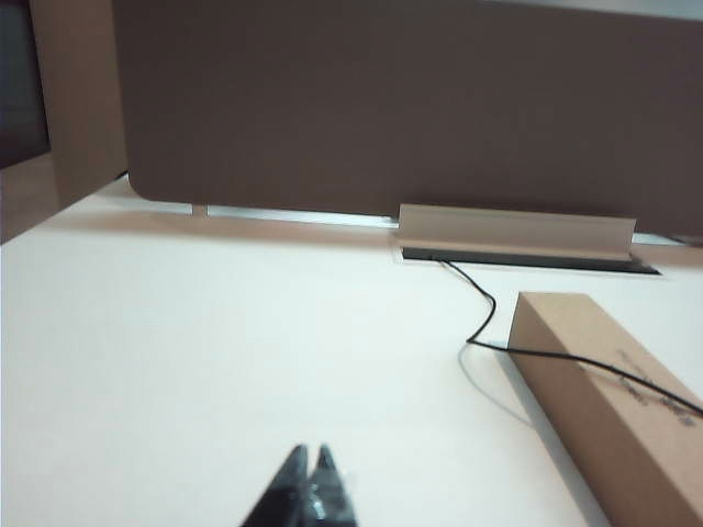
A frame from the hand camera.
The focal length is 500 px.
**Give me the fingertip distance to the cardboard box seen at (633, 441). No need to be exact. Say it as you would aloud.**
two hundred sixty-six millimetres

